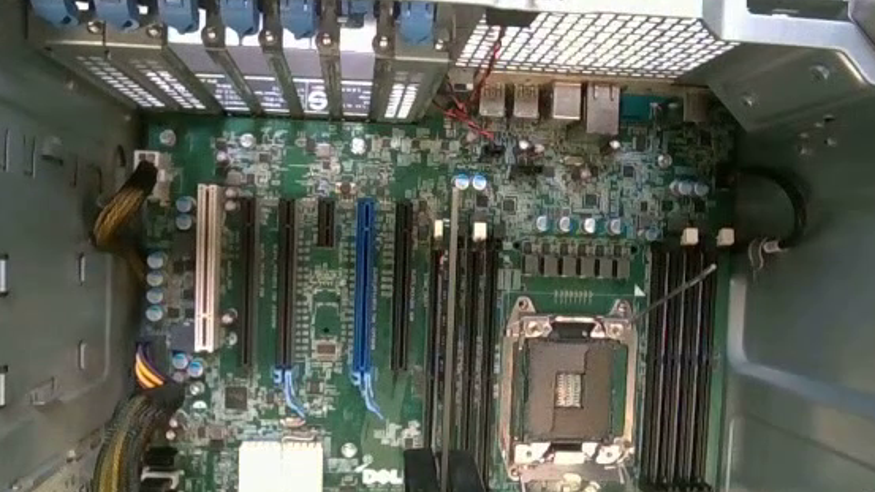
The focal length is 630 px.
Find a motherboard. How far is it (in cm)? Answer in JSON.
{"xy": [372, 290], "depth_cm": 33.6}
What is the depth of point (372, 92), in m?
0.276
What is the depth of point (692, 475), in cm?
35.0
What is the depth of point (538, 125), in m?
0.338
